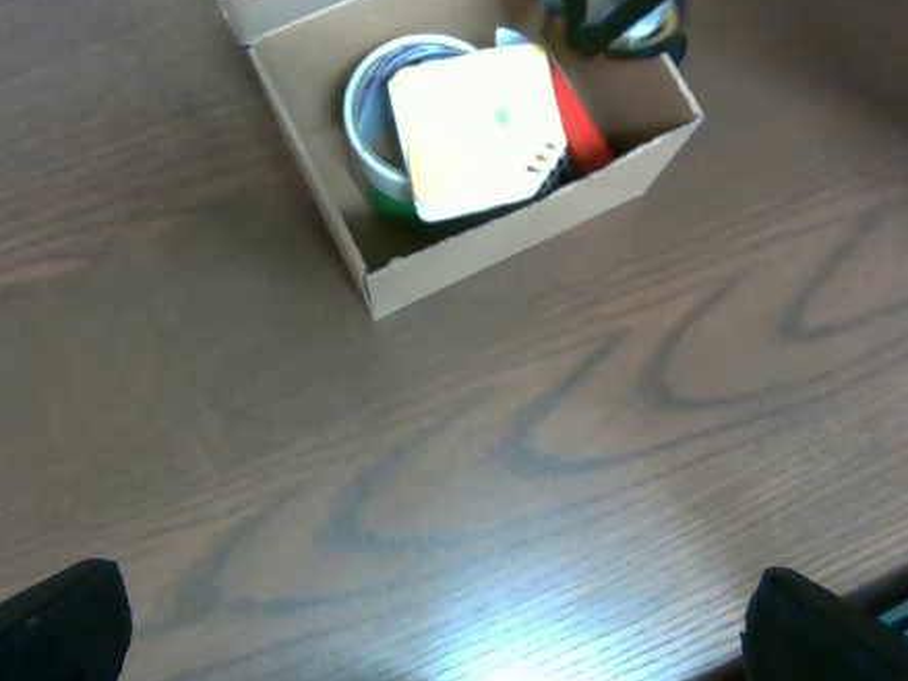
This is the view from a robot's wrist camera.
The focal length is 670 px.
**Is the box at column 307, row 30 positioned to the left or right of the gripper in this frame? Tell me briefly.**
I'd say left.

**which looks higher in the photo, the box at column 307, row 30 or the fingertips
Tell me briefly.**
In the photo, the box at column 307, row 30 appears higher than the fingertips.

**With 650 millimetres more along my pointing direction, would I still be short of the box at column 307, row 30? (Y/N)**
N

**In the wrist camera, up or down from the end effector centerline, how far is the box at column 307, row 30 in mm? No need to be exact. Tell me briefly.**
74 millimetres up.

